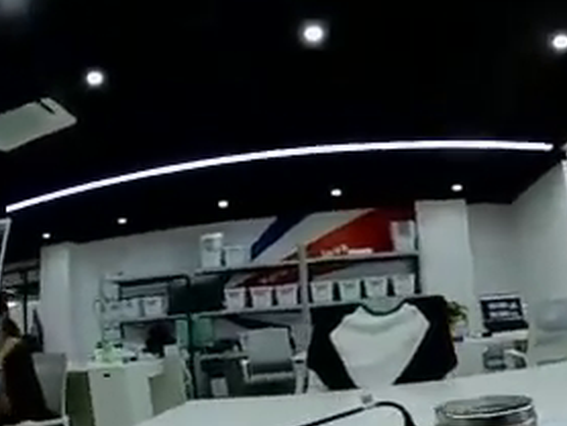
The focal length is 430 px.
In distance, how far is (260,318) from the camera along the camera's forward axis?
5367 mm

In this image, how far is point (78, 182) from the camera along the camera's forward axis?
478.4 cm

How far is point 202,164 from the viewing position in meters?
4.284

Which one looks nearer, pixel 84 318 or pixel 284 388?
pixel 284 388

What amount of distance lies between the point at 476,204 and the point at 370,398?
17.975 feet

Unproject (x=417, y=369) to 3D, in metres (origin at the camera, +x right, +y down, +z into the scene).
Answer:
(0.376, 0.452, 1.132)

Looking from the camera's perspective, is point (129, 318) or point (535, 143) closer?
point (535, 143)

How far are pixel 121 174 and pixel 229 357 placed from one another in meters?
2.472

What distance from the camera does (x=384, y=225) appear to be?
216.32 inches

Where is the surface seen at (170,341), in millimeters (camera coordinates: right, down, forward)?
(-1576, 1581, 5431)

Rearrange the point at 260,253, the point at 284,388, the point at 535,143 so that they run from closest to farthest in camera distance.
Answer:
the point at 535,143, the point at 284,388, the point at 260,253

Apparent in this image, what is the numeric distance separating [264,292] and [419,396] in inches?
180.55

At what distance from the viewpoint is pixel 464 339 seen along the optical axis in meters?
2.739

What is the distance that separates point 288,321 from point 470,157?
299.7 centimetres

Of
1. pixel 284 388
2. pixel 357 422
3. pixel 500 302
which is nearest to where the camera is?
pixel 357 422

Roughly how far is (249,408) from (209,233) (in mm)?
5119

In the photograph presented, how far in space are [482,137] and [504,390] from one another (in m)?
4.038

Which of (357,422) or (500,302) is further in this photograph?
(500,302)

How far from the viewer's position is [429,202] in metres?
5.409

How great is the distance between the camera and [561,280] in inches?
152.39

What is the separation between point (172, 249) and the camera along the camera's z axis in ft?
19.252

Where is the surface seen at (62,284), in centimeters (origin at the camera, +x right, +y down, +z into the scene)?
(-309.8, 73.8, 529.0)

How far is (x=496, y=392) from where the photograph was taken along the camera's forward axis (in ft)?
2.535
